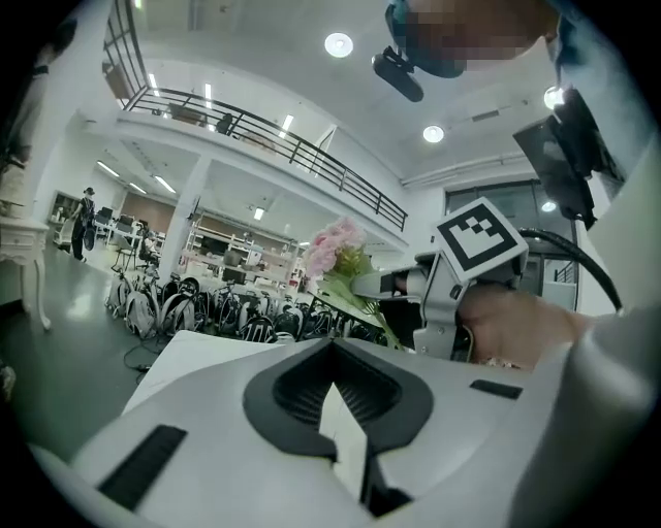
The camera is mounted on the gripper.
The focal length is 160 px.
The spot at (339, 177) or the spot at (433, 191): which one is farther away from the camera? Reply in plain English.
My answer is the spot at (433, 191).
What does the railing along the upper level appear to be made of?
The railing appears to be made of dark metal.
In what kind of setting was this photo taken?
The photo was taken in a large indoor workspace with white walls and an upper level.
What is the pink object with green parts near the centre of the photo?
A bunch of pink flowers
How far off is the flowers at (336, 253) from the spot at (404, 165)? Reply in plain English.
The distance is about 5.77 m.
